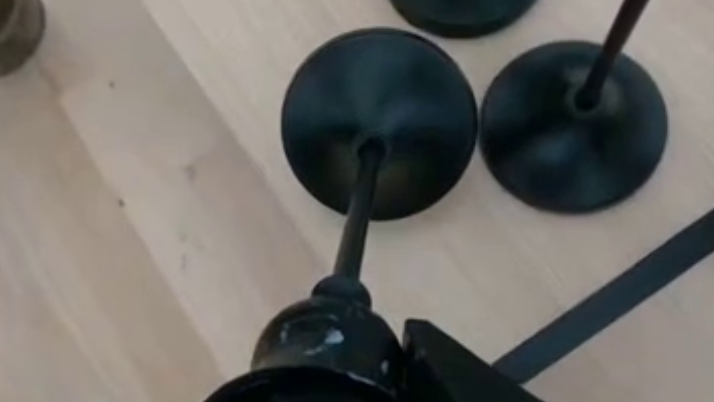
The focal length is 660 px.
Compare pixel column 172, row 140 with pixel column 334, row 3: which one is closer to the camera?
a. pixel column 172, row 140
b. pixel column 334, row 3

b

Is pixel column 134, row 152 in excess of 24 cm from the lens?
a. Yes
b. No

a

Which is nearer to us in this shot, pixel column 160, row 227 or pixel column 559, row 7?
a. pixel column 160, row 227
b. pixel column 559, row 7

b

the depth at pixel column 656, row 400?
a. 37 cm
b. 54 cm

a

please estimate depth for pixel column 259, row 23
a. 28 cm
b. 40 cm

a

What is the Euclidean distance between pixel column 559, row 7 and pixel column 656, row 400?
a. 13 cm
b. 23 cm

b

